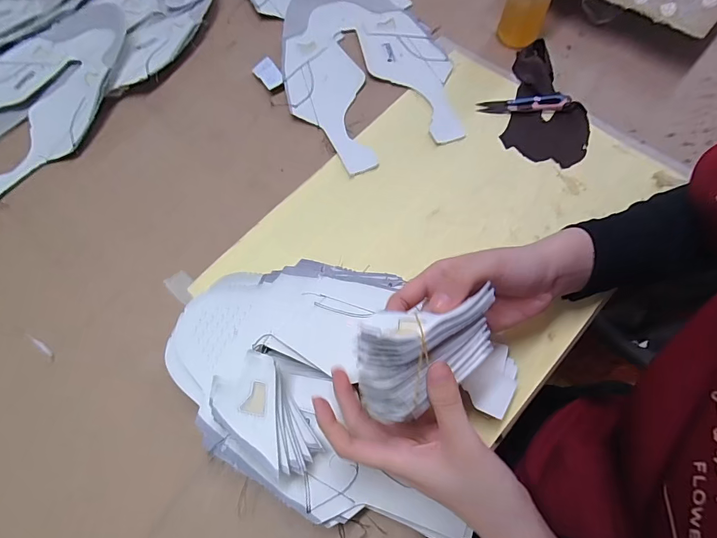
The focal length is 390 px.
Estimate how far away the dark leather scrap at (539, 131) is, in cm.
44.6
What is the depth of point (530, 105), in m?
0.439
